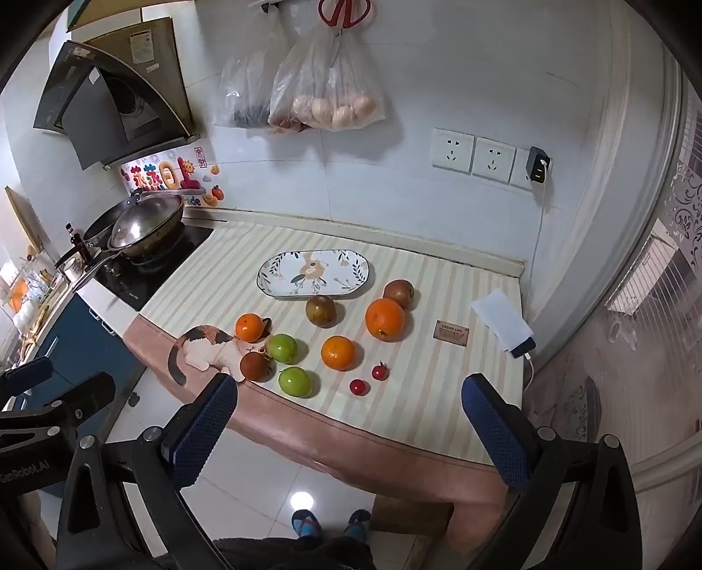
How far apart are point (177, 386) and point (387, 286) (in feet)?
1.748

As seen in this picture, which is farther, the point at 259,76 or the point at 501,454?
the point at 259,76

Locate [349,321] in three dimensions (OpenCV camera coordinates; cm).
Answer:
(0.1, 5.2, 58.0)

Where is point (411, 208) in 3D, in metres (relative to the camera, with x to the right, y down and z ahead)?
(0.155, -0.223, 0.638)

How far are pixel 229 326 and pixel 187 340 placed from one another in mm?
118

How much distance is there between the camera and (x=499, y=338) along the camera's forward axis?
20.11 inches

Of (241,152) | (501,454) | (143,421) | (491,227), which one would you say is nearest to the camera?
(501,454)

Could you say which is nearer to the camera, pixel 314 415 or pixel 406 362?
pixel 314 415

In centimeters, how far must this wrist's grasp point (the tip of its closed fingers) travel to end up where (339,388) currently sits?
37.5

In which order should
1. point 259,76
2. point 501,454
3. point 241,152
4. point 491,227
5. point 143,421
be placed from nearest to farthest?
point 501,454, point 259,76, point 491,227, point 241,152, point 143,421

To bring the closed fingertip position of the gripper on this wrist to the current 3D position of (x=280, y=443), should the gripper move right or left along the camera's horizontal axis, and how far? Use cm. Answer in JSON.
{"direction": "left", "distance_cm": 12.3}

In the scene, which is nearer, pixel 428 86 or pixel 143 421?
pixel 428 86

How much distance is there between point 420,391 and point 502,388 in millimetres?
168

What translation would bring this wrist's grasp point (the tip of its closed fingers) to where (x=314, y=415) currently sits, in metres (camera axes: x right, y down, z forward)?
(-0.062, 0.172, 0.317)

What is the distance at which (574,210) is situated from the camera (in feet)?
1.430

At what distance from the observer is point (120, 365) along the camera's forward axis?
1.136 m

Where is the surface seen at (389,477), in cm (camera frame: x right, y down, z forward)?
(6.5, 29.2, 36.6)

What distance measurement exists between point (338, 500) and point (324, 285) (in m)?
0.930

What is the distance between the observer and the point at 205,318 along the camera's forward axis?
61.0 centimetres

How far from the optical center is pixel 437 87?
39.1 centimetres

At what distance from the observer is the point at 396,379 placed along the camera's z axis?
1.590 ft

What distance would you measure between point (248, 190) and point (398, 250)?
508 mm

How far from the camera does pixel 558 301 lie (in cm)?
47.3

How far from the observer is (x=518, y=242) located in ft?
1.881

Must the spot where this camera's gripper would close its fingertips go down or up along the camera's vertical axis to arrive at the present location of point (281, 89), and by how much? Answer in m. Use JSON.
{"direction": "up", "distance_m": 0.446}

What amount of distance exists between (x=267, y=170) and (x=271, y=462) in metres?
1.167

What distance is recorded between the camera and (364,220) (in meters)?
0.722
